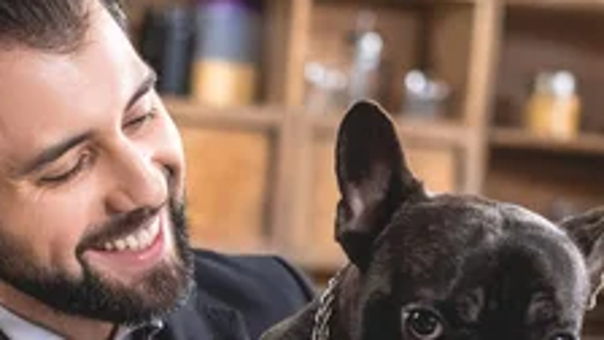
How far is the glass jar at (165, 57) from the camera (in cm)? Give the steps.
Opposite edges: (166, 5), (166, 97)
Physical size ≈ 21.1 cm
Apparent size = 97 - 5 = 92 px
Focal length ≈ 2110 px
Depth = focal length × physical size / apparent size = 2110 × 21.1 / 92 = 483.9 cm
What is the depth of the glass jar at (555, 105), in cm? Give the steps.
Opposite edges: (556, 70), (556, 141)
Physical size ≈ 17.1 cm
Apparent size = 141 - 70 = 71 px
Depth = focal length × physical size / apparent size = 2110 × 17.1 / 71 = 508.2 cm
